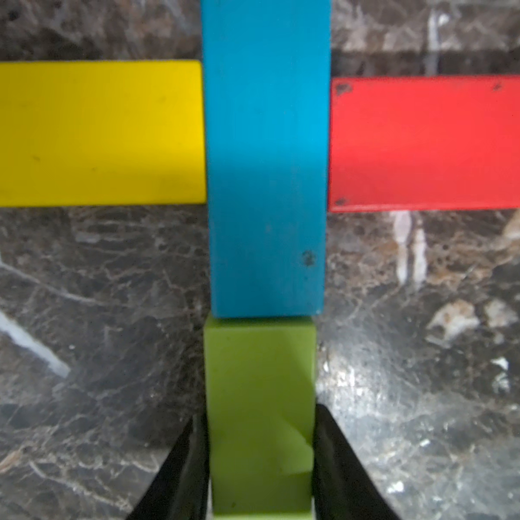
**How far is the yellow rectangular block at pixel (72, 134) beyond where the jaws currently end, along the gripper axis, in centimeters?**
0.9 cm

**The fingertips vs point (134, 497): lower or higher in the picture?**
Higher

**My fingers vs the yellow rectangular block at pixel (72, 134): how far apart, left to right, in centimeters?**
Left by 4.2 cm

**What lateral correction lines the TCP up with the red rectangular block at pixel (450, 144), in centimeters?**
Right by 4.6 cm

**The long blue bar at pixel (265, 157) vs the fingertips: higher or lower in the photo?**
Higher

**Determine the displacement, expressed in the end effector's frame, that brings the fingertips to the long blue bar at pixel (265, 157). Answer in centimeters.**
Right by 0.2 cm, up by 7.6 cm, forward by 0.9 cm

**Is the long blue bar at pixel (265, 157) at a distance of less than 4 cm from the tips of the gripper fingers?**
No

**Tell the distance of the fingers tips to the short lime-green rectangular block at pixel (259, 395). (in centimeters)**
2.1 cm

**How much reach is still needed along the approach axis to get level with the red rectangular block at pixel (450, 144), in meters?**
0.011 m

